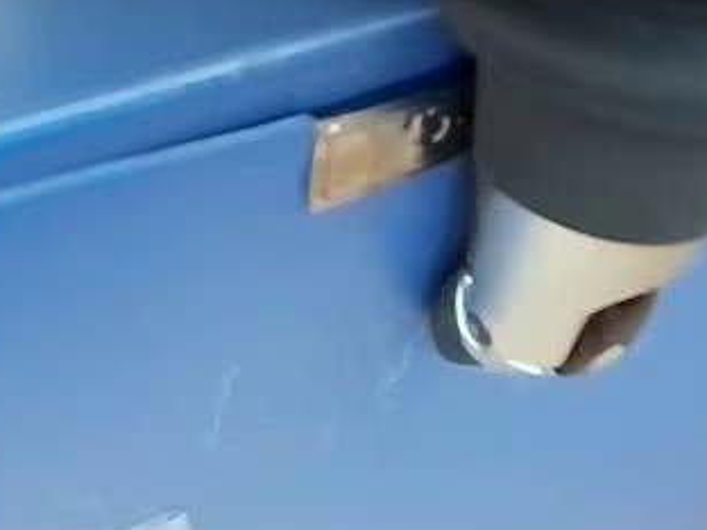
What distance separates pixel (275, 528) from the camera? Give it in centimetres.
About 12 cm.
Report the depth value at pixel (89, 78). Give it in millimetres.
Maybe 70 mm.
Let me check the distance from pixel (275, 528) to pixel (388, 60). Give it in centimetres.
Around 8 cm.
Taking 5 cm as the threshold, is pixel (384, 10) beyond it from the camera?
yes
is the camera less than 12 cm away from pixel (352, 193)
yes
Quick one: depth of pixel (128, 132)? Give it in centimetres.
Maybe 7 cm.
